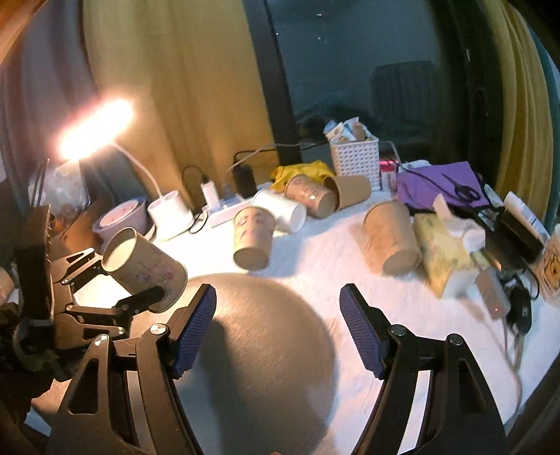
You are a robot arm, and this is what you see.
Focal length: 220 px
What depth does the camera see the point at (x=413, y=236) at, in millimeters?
229 millimeters
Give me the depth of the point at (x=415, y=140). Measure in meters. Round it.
0.67 meters
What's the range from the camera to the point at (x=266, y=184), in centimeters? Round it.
53 centimeters
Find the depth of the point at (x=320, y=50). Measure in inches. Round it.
17 inches
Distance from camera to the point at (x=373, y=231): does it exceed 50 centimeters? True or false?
False
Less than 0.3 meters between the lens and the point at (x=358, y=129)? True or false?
False
